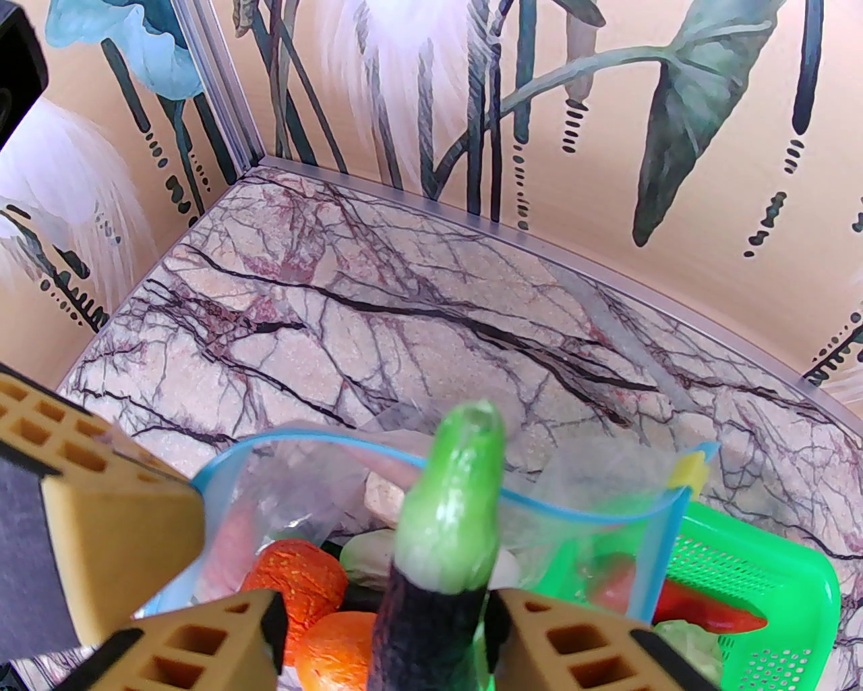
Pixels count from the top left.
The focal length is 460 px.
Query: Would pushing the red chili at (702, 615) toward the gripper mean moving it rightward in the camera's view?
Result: No.
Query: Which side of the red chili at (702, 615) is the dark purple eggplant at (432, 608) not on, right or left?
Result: Right.
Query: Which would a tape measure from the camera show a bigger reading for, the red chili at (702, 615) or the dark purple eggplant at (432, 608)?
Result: The red chili.
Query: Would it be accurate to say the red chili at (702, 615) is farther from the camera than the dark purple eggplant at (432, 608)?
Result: Yes.
